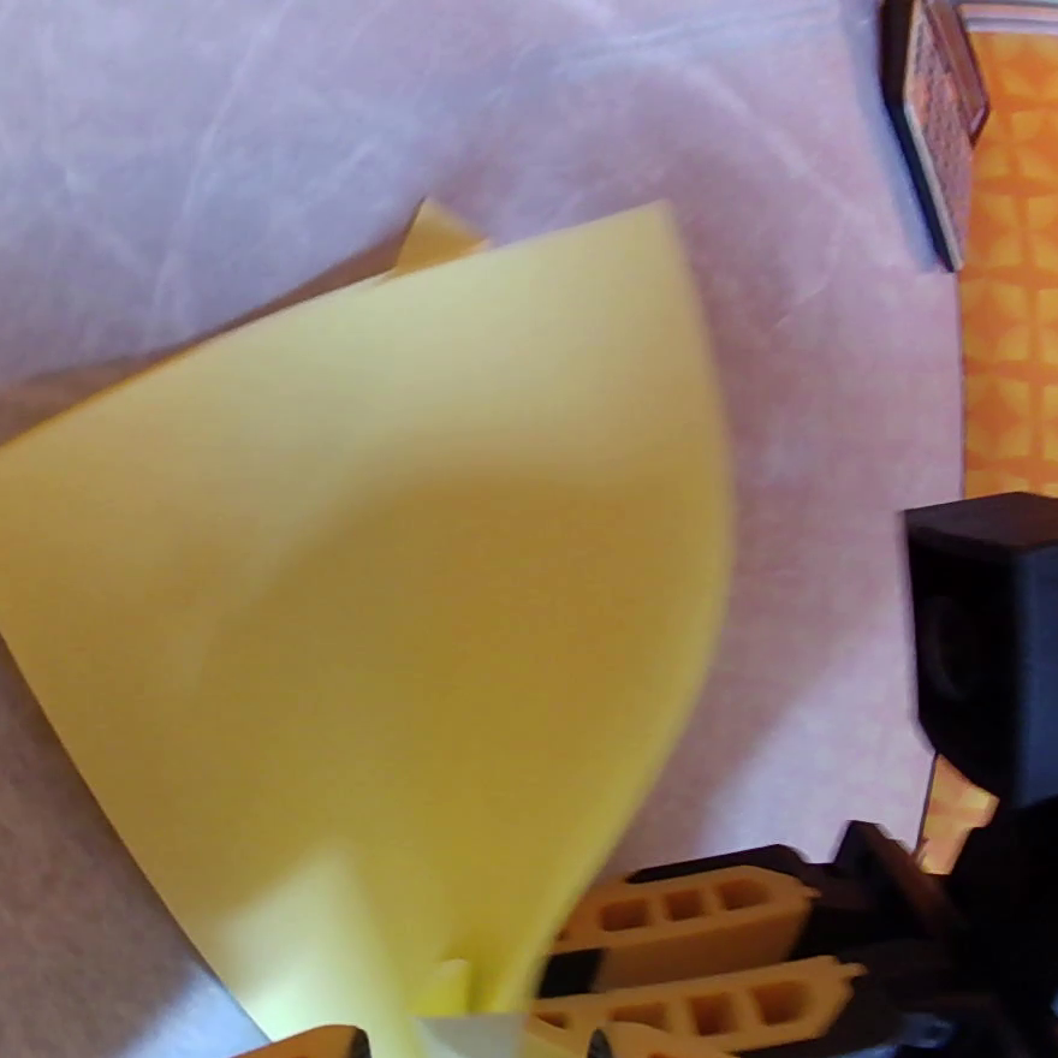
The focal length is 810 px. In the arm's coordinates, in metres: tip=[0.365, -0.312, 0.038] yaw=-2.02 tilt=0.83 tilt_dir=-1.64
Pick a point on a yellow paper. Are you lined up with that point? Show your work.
Yellow paper: pixel (358, 600)
Where the gripper would land if it went straight down: (287, 942)
Offset right in the image ≈ 0.013 m
Offset up in the image ≈ 0.047 m
Image right, in the arm's axes = (cos(yaw), sin(yaw)) = (cos(-2.02), sin(-2.02)) = (-0.434, -0.901)
Image up, in the arm's axes = (-sin(yaw), cos(yaw)) = (0.901, -0.434)
Move = offset right * image right + offset up * image up = 0.013 * (-0.434, -0.901) + 0.047 * (0.901, -0.434) = (0.037, -0.032) m
New position = tip + move = (0.365, -0.312) + (0.037, -0.032) = (0.402, -0.344) m
Length of the move = sqrt(0.037^2 + (-0.032)^2) = 0.049 m
Lined up (within 0.02 m)? 0.049 >= 0.02, so no
